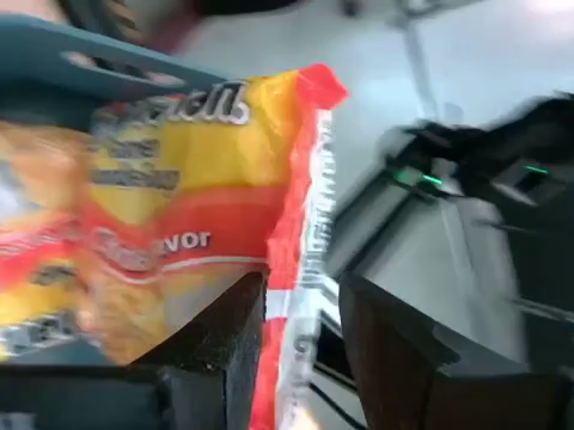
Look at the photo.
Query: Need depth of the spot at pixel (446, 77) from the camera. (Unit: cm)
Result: approximately 196.0 centimeters
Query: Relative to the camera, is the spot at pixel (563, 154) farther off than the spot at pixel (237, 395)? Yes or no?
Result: yes
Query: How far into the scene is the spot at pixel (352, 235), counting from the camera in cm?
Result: approximately 36.2 centimeters
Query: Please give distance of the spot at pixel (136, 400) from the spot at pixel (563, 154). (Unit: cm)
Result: approximately 38.4 centimeters
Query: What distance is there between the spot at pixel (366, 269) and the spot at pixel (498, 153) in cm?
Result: approximately 15.3 centimeters
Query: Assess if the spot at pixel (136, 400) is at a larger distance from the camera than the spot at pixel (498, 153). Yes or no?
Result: no
